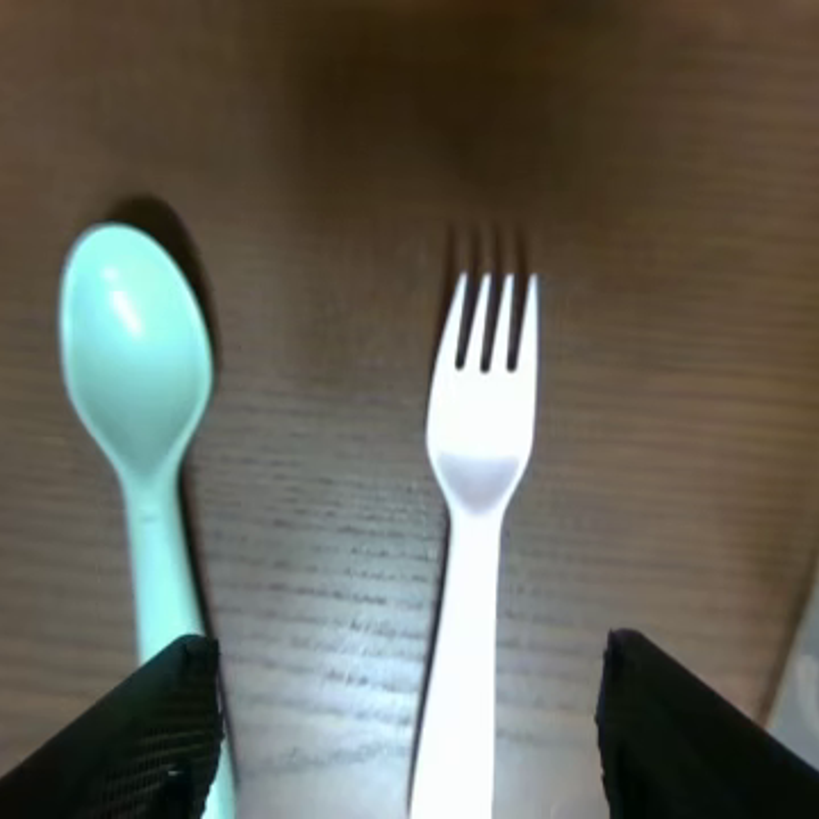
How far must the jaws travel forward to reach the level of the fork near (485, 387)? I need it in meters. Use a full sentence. The forward offset of the fork near (485, 387) from the gripper's fingertips along the approach axis is 0.092 meters.
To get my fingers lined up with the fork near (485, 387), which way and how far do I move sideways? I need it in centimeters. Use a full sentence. Compared with the fingertips, the fork near (485, 387) sits off to the side by 2.3 centimeters right.
